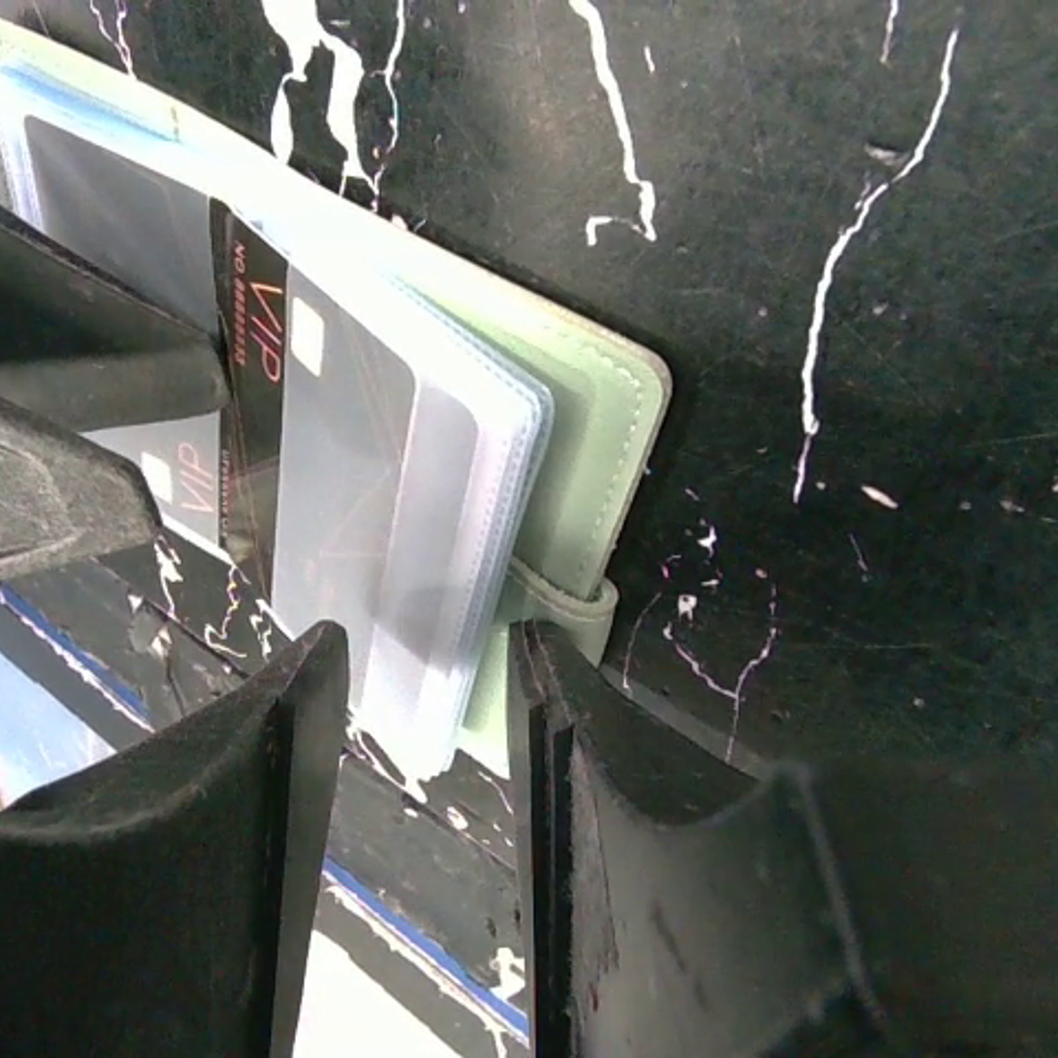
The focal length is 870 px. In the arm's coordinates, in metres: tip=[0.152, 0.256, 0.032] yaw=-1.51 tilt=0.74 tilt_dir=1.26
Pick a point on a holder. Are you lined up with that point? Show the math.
Holder: at (609, 419)
Going straight down, the gripper lands at: (430, 631)
Gap right in the picture ≈ 0.023 m
Gap up in the picture ≈ 0.044 m
Picture right, in the arm's axes = (cos(yaw), sin(yaw)) = (cos(-1.51), sin(-1.51)) = (0.061, -0.998)
Picture up, in the arm's axes = (-sin(yaw), cos(yaw)) = (0.998, 0.061)
Move = gap right × picture right + gap up × picture up = 0.023 × (0.061, -0.998) + 0.044 × (0.998, 0.061) = (0.045, -0.020) m
Goal = tip + move = (0.152, 0.256) + (0.045, -0.020) = (0.197, 0.236) m
Distance to move = √(0.045² + (-0.020)²) = 0.049 m
Lined up (within 0.02 m)? 0.049 ≥ 0.02, so no
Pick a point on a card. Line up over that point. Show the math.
Card: at (256, 366)
Going straight down, the gripper lands at: (430, 631)
Gap right in the picture ≈ -0.047 m
Gap up in the picture ≈ 0.032 m
Picture right, in the arm's axes = (cos(yaw), sin(yaw)) = (cos(-1.51), sin(-1.51)) = (0.061, -0.998)
Picture up, in the arm's axes = (-sin(yaw), cos(yaw)) = (0.998, 0.061)
Move = gap right × picture right + gap up × picture up = -0.047 × (0.061, -0.998) + 0.032 × (0.998, 0.061) = (0.029, 0.049) m
Goal = tip + move = (0.152, 0.256) + (0.029, 0.049) = (0.181, 0.305) m
Distance to move = √(0.029² + 0.049²) = 0.057 m
Already lined up (within 0.02 m)? 0.057 ≥ 0.02, so no
